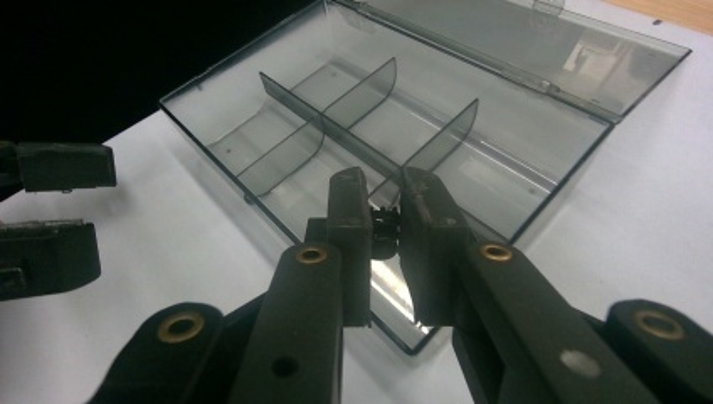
Give me the range from the camera to the point at (649, 115). Report lengths in centimetres.
=> 20.1 centimetres
What is the true 3D distance from the point at (668, 41) to the point at (83, 329), in centimetres?
=> 37.4 centimetres
Estimate depth: the point at (244, 105). Report lengths in centimetres.
=> 25.5 centimetres
